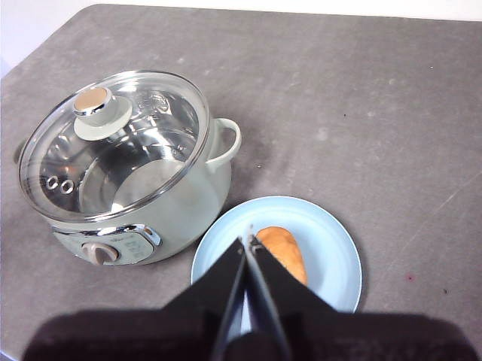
Input: I need the width of the steamer near (199, 200). Tell me briefly.
Output: The steamer near (199, 200): about 23.5 cm.
Input: Give me the depth of the plate near (331, 255). Tell me briefly.
Output: 42.3 cm or so.
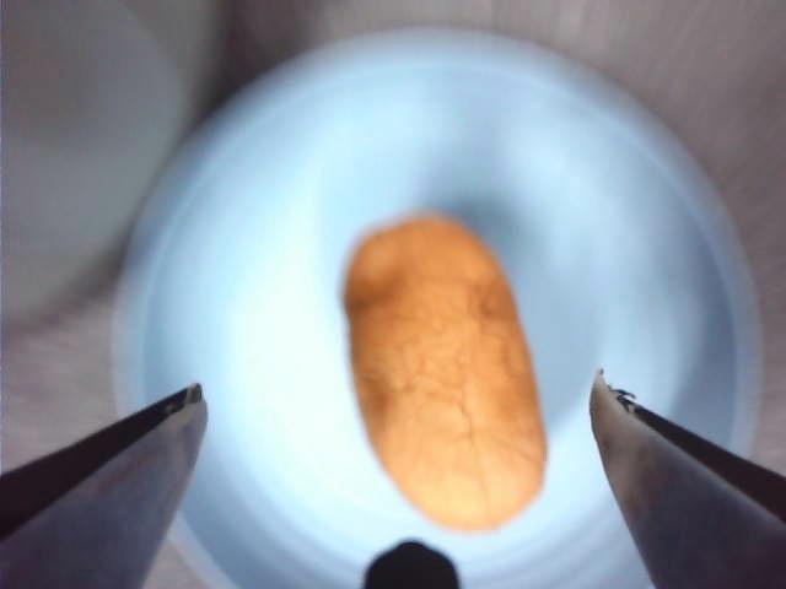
Input: I need the width of the potato near (443, 363). Tell me briefly.
Output: The potato near (443, 363): about 5.1 cm.
Input: Give me the depth of the potato near (443, 363). Tell me briefly.
Output: 15.1 cm or so.
